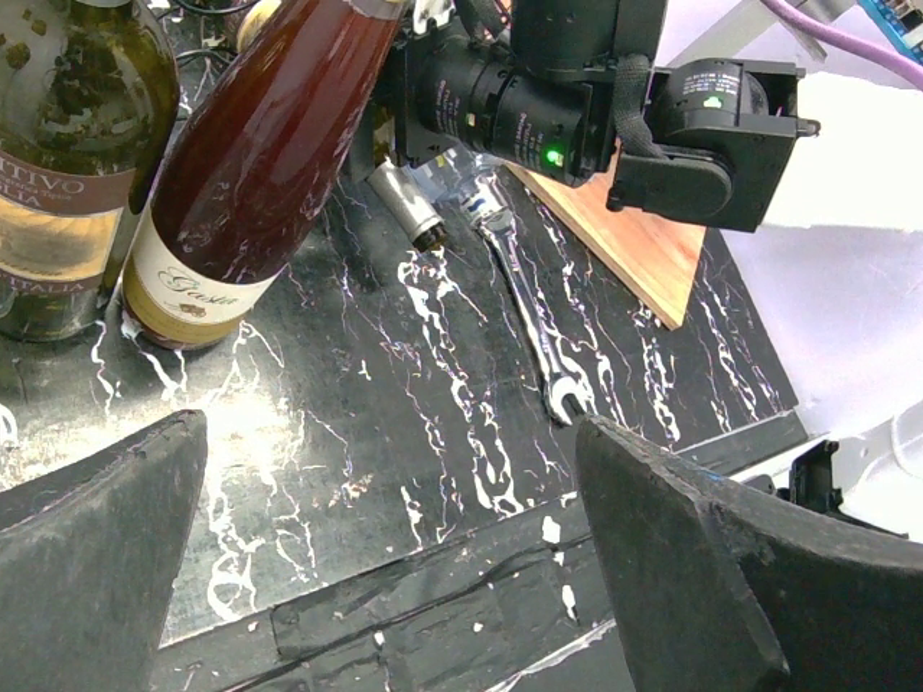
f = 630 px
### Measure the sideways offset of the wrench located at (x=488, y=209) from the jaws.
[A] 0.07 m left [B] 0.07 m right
B

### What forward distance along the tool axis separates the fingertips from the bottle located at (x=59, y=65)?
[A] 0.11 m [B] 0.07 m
A

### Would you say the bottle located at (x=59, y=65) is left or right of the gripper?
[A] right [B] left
B

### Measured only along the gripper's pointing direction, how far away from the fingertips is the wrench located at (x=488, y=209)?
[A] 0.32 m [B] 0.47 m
A

